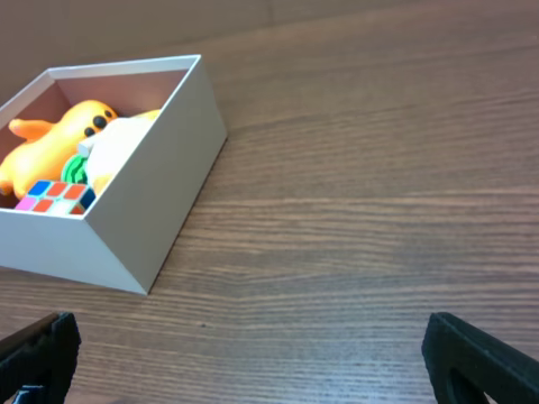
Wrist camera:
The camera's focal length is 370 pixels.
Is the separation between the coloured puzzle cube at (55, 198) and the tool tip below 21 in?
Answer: Yes.
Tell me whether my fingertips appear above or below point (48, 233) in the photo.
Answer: Below.
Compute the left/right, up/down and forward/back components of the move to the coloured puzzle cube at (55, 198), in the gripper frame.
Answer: Left: 6.0 in, then down: 1.8 in, then forward: 7.4 in.
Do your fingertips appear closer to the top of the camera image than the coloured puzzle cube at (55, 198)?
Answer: No.
